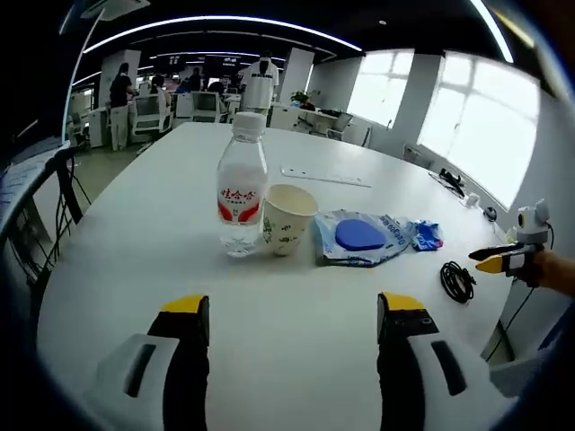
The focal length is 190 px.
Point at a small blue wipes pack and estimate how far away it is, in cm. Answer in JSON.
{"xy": [426, 234], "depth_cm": 38.8}
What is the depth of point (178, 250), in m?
0.22
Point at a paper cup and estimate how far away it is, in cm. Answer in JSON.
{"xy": [287, 219], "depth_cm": 22.0}
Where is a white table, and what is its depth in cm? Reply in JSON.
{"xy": [135, 242], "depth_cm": 20.6}
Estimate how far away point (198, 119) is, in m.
2.14
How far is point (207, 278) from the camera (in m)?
0.20
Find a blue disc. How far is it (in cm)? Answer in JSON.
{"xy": [361, 236], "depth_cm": 32.3}
